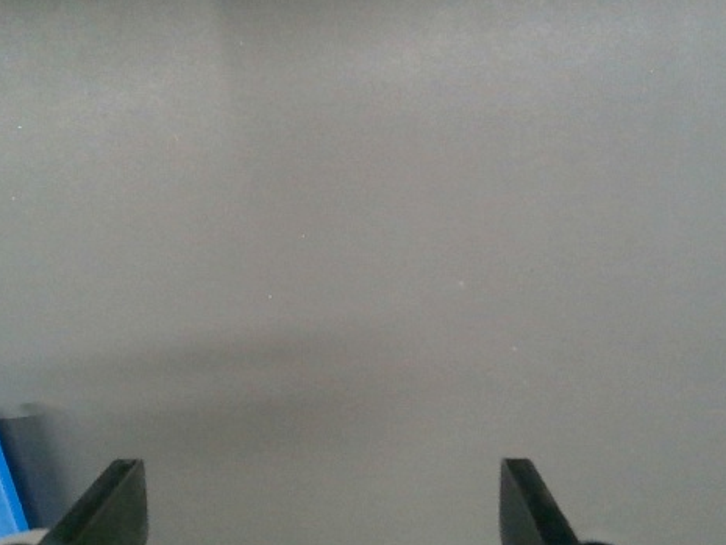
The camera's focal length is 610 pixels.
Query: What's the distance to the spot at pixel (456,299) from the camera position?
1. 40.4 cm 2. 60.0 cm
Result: 2.
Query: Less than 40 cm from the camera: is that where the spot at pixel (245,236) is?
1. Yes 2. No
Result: 2.
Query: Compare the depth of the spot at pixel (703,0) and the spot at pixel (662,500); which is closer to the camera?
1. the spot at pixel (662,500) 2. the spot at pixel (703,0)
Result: 2.
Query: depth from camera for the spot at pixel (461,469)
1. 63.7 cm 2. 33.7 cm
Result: 1.
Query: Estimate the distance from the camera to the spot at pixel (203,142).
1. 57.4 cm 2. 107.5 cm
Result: 1.
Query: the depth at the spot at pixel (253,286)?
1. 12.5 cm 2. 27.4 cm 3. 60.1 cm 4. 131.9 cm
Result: 3.
